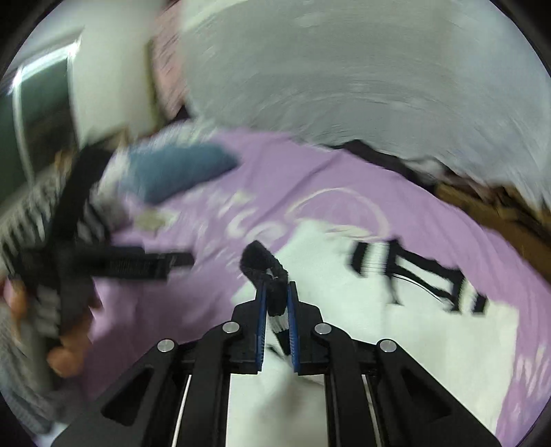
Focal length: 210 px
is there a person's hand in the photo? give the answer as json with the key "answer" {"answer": "yes"}
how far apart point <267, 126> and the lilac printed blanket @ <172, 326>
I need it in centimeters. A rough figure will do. 70
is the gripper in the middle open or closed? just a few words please it looks closed
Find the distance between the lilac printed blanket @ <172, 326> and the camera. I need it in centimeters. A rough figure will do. 19
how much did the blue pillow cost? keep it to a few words can't tell from the photo
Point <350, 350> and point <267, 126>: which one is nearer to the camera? point <350, 350>
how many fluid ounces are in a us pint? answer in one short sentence there are 16 fluid ounces in a us pint.
